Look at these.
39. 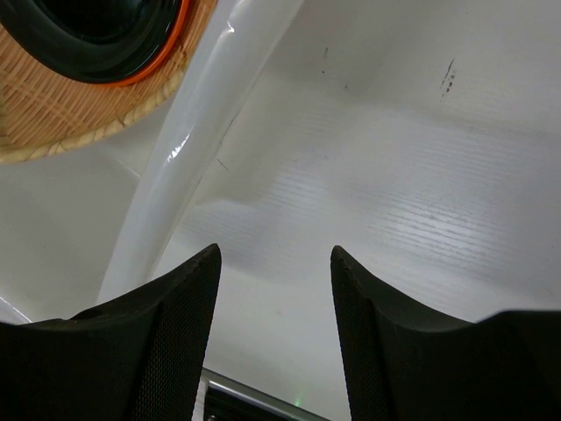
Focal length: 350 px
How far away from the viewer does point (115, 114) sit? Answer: 225 mm
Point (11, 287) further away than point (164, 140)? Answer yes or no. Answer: Yes
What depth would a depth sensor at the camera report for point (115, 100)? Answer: 229 mm
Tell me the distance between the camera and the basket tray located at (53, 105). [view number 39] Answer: 237 mm
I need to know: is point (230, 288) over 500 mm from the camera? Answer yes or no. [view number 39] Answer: No
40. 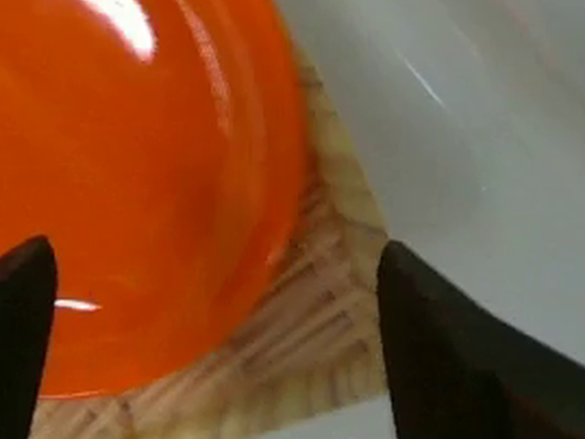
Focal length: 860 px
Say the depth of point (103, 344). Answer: 213 mm
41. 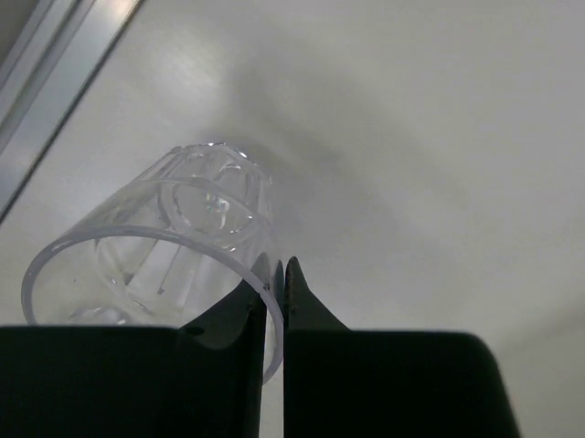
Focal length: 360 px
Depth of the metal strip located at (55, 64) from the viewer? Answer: 221 mm
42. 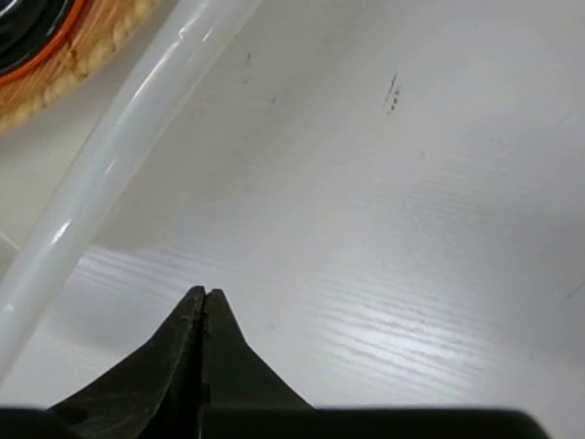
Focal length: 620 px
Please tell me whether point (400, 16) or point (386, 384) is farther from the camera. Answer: Point (386, 384)
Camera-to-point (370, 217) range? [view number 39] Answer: 242 mm
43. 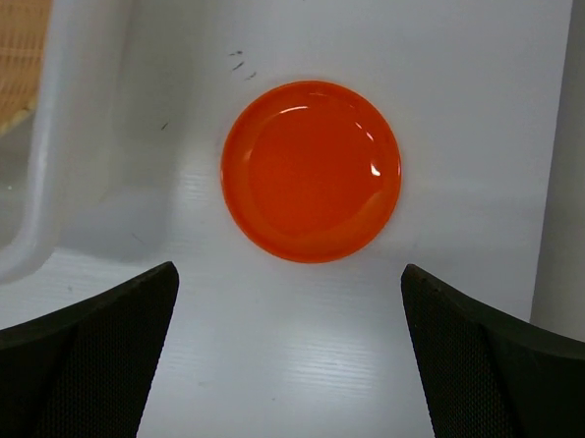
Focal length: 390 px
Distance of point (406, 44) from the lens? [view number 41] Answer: 237 mm
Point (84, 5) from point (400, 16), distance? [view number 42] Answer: 147 mm
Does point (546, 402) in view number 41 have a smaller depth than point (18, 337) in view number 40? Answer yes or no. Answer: No
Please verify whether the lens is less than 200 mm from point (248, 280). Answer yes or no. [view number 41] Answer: Yes
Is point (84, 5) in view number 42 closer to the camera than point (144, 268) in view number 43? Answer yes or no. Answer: Yes
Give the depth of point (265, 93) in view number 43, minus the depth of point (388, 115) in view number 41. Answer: 82 mm
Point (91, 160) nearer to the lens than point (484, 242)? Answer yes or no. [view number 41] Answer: Yes
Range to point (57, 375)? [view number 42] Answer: 368 mm
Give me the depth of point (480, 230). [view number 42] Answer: 316 mm
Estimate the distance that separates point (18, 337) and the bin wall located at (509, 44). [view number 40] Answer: 141 mm
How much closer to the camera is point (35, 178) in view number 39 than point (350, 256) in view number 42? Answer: 83 mm
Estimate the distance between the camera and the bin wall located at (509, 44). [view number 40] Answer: 212 mm
